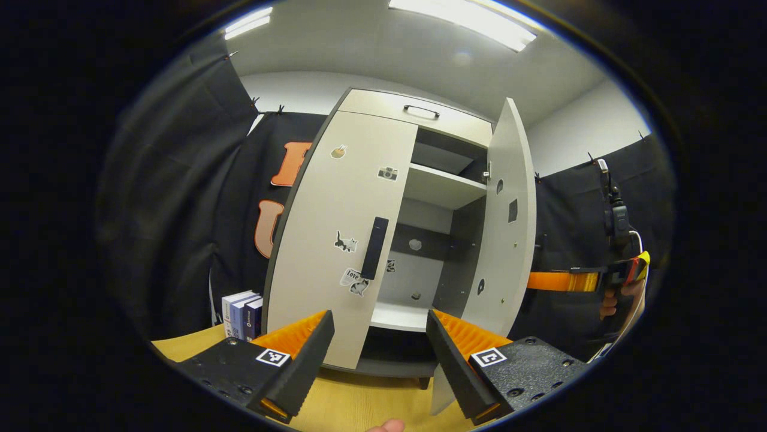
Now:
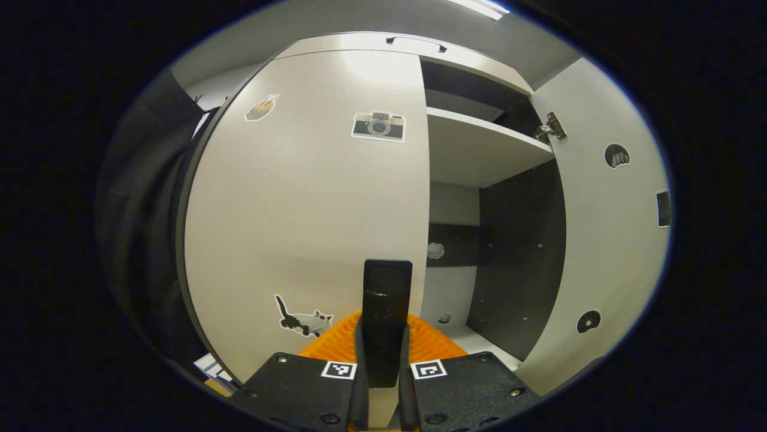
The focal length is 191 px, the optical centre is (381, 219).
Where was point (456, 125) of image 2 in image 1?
[427, 174]
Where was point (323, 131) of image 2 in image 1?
[366, 174]
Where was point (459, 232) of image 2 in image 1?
[433, 236]
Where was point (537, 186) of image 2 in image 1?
[478, 209]
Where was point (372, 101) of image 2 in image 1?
[388, 157]
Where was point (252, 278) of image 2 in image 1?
[327, 226]
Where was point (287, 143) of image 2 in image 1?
[351, 176]
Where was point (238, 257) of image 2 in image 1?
[322, 217]
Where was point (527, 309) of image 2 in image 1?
[464, 285]
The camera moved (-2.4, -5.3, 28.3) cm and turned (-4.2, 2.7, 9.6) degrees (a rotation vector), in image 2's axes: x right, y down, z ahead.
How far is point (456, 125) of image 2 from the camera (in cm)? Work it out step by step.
Match in image 1: (427, 174)
Lens distortion: too large to triangulate
Estimated depth ≈ 20.6 cm
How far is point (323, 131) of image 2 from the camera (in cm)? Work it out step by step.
Match in image 1: (366, 174)
Lens distortion: too large to triangulate
Estimated depth ≈ 16.2 cm
